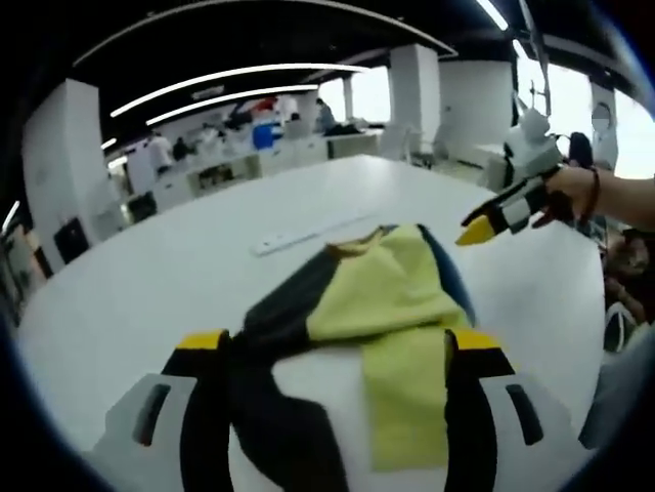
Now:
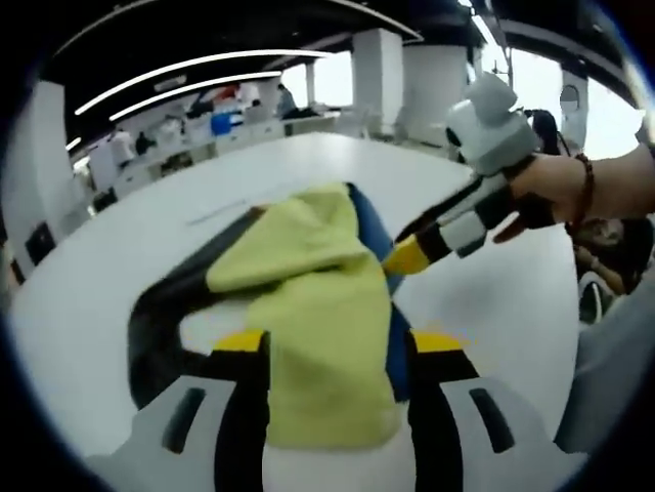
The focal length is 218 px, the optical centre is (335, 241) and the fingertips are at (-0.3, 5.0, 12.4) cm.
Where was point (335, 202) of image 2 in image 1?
[418, 251]
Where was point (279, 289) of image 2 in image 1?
[385, 342]
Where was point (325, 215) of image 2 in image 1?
[410, 265]
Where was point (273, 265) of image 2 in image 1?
[379, 320]
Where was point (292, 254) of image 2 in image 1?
[395, 308]
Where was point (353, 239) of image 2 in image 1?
[443, 293]
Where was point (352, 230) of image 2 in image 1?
[436, 280]
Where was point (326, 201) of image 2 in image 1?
[411, 250]
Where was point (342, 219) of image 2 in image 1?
[426, 269]
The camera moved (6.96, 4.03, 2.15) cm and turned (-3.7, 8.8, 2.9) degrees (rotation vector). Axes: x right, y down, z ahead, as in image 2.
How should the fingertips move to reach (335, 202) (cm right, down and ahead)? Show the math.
Match in image 1: (418, 251)
Lens distortion: too large to triangulate
Depth ≈ 29.1 cm
Right of the camera = (x - centre x) * depth / focal length = (335 - 335) * 29.1 / 218 = 0.0 cm
Down from the camera = (y - centre y) * depth / focal length = (202 - 241) * 29.1 / 218 = -5.2 cm
Offset = (right, down, depth) - fingertips = (0.0, -5.2, 29.1) - (-0.3, 5.0, 12.4) = (0.3, -10.2, 16.7) cm
Is that point where the fingertips would close? no
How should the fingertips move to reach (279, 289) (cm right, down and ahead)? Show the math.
Match in image 1: (385, 342)
Lens distortion: too large to triangulate
Depth ≈ 17.7 cm
Right of the camera ≈ -4.7 cm
Down from the camera ≈ 4.0 cm
Offset = (right, down, depth) - fingertips = (-4.7, 4.0, 17.7) - (-0.3, 5.0, 12.4) = (-4.4, -1.0, 5.3) cm
Is that point where the fingertips would close? no
